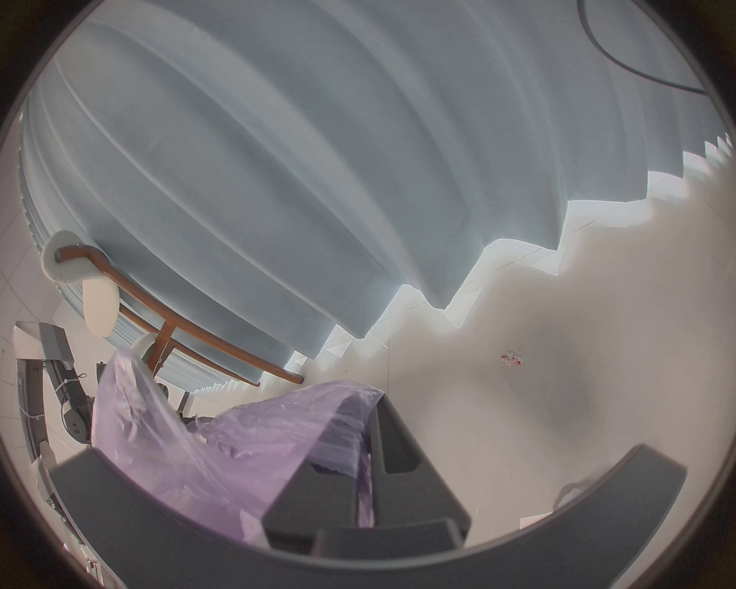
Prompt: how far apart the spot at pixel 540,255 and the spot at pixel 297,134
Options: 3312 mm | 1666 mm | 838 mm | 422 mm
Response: 422 mm

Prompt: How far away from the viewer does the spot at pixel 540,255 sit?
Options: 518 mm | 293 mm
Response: 293 mm

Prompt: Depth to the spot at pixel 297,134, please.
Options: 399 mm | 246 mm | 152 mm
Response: 152 mm

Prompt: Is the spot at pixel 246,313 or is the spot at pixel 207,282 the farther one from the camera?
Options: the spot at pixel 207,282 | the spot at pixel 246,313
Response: the spot at pixel 246,313

